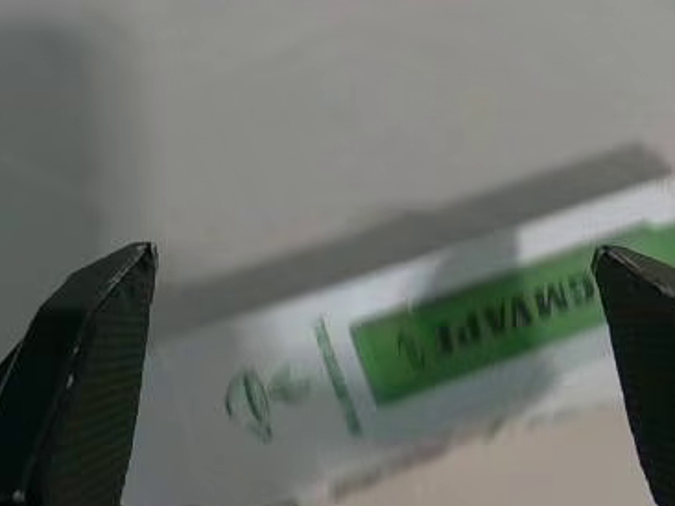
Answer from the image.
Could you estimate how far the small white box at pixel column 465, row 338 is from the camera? 0.135 meters.
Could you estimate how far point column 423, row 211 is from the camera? 0.170 meters.
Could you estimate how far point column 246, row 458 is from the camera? 0.128 meters.
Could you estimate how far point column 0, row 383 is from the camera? 0.075 meters.
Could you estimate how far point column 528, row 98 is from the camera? 0.182 meters.
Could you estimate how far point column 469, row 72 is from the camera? 0.183 meters.
